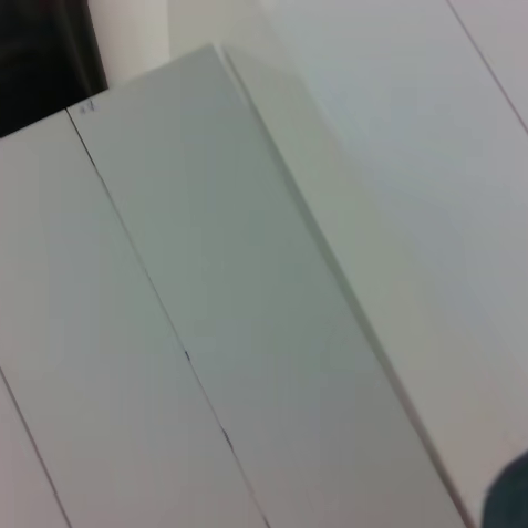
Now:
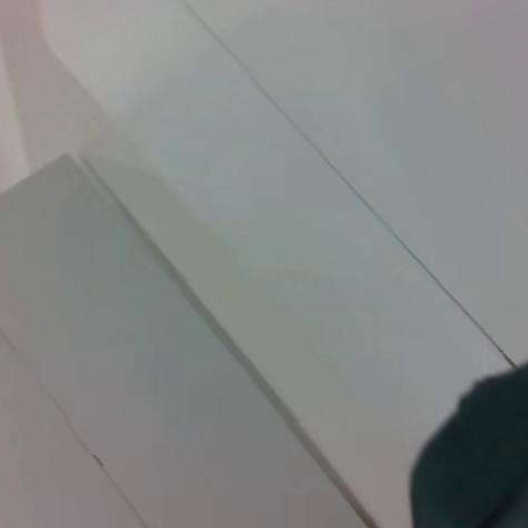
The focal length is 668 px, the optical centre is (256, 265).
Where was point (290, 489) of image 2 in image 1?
[368, 430]
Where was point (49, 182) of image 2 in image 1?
[187, 71]
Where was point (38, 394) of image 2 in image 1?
[141, 281]
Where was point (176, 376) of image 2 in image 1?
[276, 294]
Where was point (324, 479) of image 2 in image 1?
[405, 429]
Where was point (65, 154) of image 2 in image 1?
[209, 44]
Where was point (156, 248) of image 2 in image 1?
[281, 160]
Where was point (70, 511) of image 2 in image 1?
[152, 398]
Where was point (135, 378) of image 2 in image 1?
[236, 286]
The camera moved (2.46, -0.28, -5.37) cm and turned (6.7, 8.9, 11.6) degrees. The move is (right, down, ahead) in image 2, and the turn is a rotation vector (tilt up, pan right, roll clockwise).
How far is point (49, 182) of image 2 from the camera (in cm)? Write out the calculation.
Match in image 1: (187, 71)
Lens distortion: small
Without the rotation = (187, 71) rotated by (-6.7, -8.9, -11.6) degrees = (53, 176)
Shift in y = 176 − 182 = -6 px, too small to triangulate
Depth by eye ≈ 153.1 cm
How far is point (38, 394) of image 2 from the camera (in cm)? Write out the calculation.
Match in image 1: (141, 281)
Lens distortion: small
Without the rotation = (141, 281) rotated by (-6.7, -8.9, -11.6) degrees = (43, 397)
Shift in x = 43 − 38 = 5 px, too small to triangulate
Depth by eye ≈ 140.1 cm
